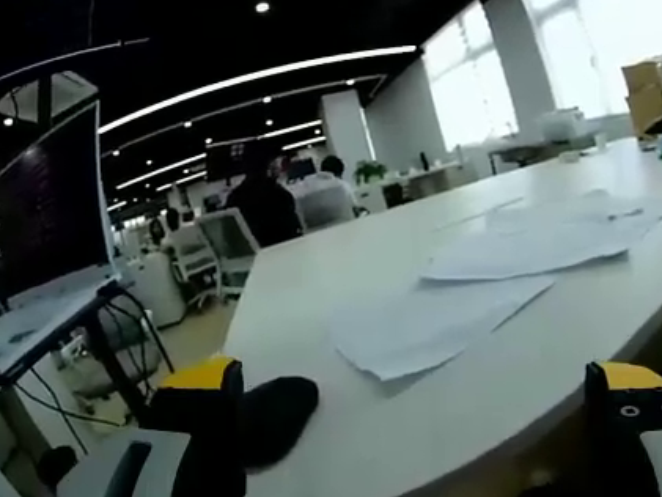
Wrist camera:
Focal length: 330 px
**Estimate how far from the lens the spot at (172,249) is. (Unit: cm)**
Approximately 355.8 cm.

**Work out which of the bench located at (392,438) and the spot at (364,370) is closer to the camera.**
the bench located at (392,438)

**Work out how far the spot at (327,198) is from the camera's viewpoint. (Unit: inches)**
Roughly 104.3 in.

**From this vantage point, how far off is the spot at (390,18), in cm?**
Maybe 344.4 cm.

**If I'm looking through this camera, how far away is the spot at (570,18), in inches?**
70.8 in or so.

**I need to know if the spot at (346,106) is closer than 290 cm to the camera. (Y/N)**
N

